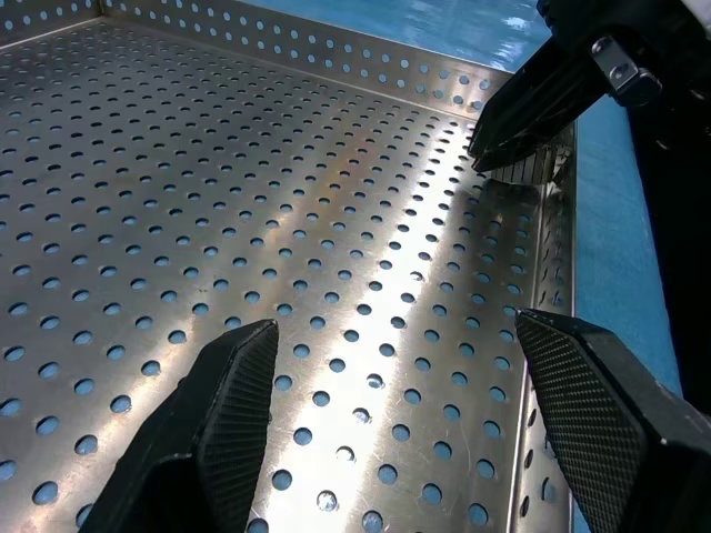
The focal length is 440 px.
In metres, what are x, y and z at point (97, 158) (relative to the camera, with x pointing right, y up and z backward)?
(-0.145, 0.062, -0.242)

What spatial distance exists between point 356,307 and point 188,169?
130 mm

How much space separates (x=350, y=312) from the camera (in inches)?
7.69

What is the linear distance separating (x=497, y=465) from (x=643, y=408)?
106 mm

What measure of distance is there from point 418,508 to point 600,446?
3.58 inches

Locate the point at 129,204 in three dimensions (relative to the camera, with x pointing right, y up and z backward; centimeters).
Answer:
(-11.5, 3.3, -22.1)

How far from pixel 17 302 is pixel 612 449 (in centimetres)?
20.7

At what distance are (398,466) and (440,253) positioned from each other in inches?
4.42

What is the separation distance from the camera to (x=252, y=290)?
197mm

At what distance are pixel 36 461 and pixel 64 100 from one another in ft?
0.762

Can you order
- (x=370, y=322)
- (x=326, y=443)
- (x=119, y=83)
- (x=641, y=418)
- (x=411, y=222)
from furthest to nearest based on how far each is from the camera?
(x=119, y=83), (x=411, y=222), (x=370, y=322), (x=326, y=443), (x=641, y=418)

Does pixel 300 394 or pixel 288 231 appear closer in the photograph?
pixel 300 394

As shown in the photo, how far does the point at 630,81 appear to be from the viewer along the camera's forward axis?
6.59 inches

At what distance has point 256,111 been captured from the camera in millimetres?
298

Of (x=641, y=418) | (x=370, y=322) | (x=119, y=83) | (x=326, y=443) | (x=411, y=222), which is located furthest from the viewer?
(x=119, y=83)

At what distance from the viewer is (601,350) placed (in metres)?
0.076

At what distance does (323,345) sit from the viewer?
0.182 m

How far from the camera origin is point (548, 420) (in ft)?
0.300

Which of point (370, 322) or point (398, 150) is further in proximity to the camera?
point (398, 150)

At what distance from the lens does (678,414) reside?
6.2 centimetres

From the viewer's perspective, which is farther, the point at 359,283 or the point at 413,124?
the point at 413,124

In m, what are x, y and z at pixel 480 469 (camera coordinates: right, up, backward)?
(0.044, -0.071, -0.155)

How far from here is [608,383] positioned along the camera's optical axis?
69 millimetres
